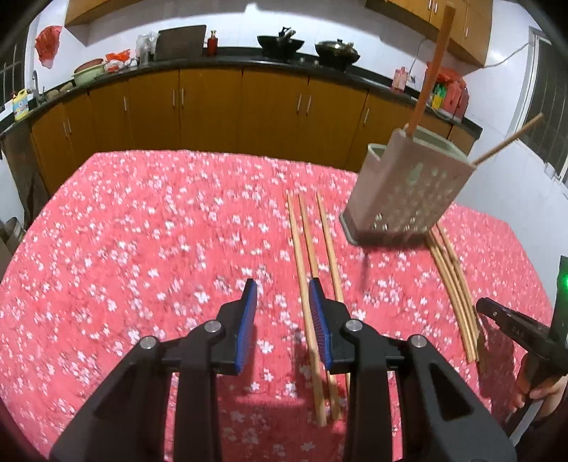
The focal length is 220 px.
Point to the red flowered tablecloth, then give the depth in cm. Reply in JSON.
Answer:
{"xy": [159, 231], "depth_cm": 21.8}

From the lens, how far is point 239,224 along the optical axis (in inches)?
9.69

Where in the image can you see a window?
(547, 107)

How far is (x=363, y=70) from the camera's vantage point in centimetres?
138.3

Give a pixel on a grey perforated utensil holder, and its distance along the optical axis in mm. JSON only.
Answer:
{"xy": [408, 187], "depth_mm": 194}

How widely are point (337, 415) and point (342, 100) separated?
1420mm

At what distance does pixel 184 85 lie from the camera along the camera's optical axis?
3.208 feet

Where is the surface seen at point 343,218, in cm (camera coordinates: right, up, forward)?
(7.9, 1.8, 27.9)

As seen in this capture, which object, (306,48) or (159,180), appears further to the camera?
(306,48)

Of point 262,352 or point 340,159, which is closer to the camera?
point 262,352

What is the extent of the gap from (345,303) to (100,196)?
14.04 inches

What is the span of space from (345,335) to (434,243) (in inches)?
11.55

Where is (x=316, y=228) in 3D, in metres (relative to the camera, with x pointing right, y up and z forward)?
(0.040, 0.004, 0.263)

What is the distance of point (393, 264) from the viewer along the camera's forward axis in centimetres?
24.2

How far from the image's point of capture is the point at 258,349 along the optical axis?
0.155 meters

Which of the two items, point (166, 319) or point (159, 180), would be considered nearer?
point (166, 319)

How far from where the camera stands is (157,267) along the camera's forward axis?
18.8cm

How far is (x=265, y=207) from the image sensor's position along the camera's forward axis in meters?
0.275

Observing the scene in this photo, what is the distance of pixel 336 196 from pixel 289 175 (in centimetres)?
7.9

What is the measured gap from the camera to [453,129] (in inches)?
46.94
